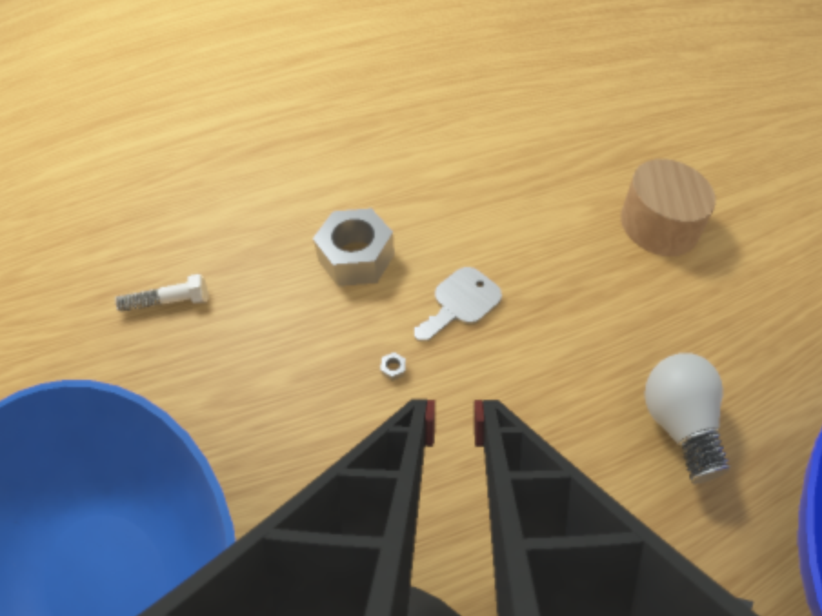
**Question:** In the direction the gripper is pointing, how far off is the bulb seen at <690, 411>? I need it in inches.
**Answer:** Still 1.4 inches.

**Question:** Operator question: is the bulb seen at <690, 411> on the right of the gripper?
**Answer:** Yes

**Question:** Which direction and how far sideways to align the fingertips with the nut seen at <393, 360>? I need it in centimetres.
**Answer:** I'd say 2.6 centimetres to the left.

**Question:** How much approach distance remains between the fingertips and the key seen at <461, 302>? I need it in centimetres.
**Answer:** The key seen at <461, 302> is 9.6 centimetres ahead.

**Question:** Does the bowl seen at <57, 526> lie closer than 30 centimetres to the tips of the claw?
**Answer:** Yes

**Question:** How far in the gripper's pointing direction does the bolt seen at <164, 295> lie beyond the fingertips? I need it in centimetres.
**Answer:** The bolt seen at <164, 295>: 8.4 centimetres.

